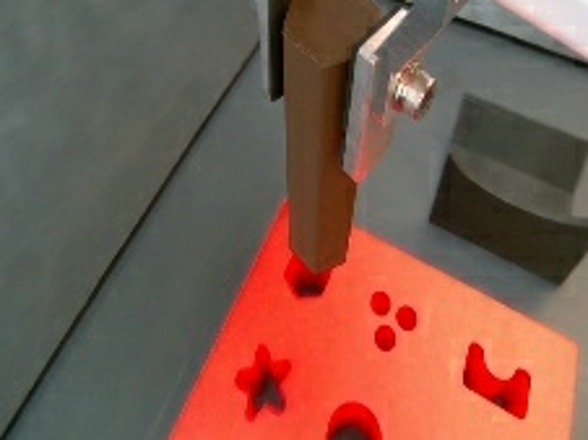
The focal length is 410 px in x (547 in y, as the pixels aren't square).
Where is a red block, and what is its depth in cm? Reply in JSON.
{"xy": [461, 402], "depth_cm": 26.7}
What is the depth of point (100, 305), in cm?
36.3
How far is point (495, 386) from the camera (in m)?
0.281
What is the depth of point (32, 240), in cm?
32.8
